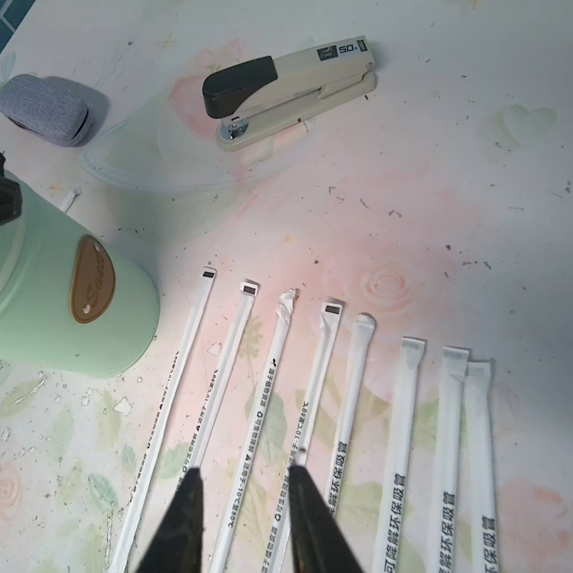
What lateral offset do the fingertips have to make up to be aligned with the brown oval label (millimetres)? Number only. Positive means left.

+100

What is the distance between the camera and the brown oval label (millimetres)? Number only.

241

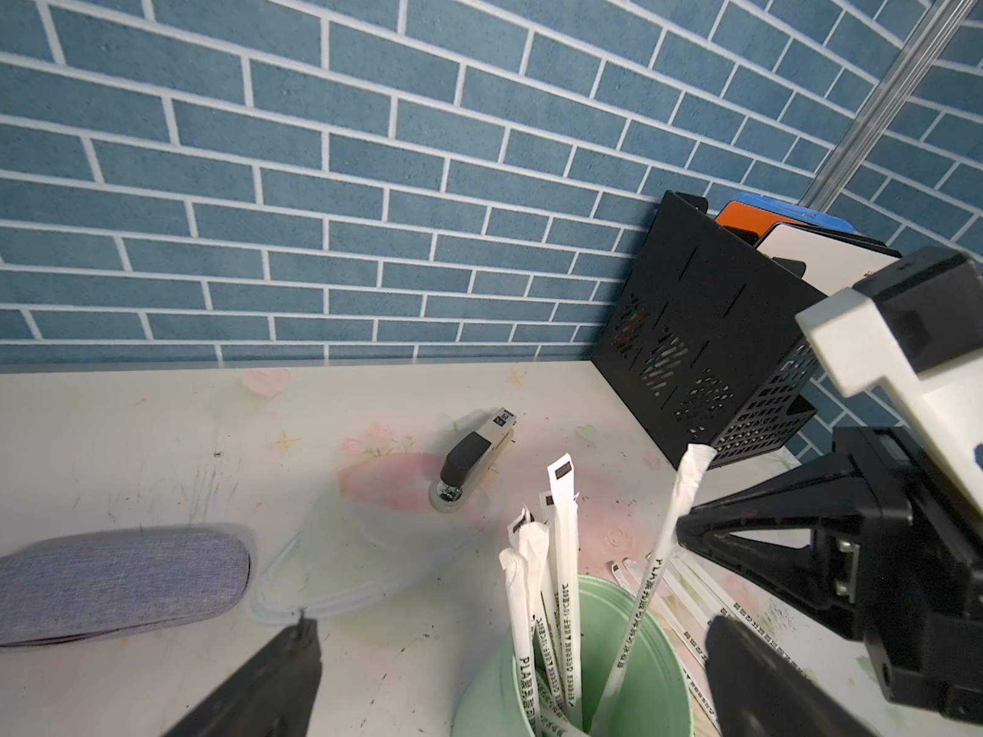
What lateral offset do the fingertips have to make up to be aligned with the grey fabric case at 94,584 (millimetres)? Number only. Use signs: + is left.

+292

What is the distance between the camera and the grey fabric case at 94,584 (millimetres)? Number only.

289

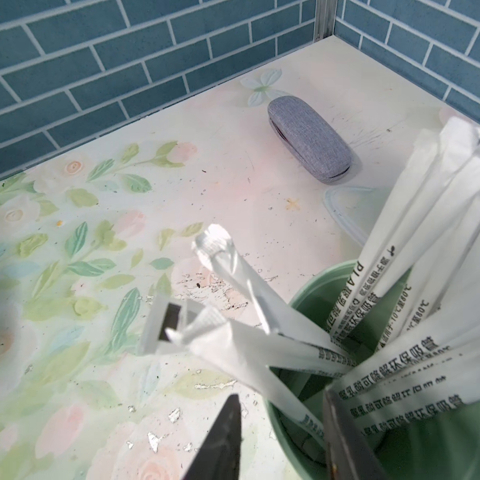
What lateral offset do the fingertips have to make up to be aligned with the straws at 427,232 (millimetres)? Number only. Positive means left.

-66

What is the distance between the camera and the straws at 427,232 (millimetres)? Number only.

118

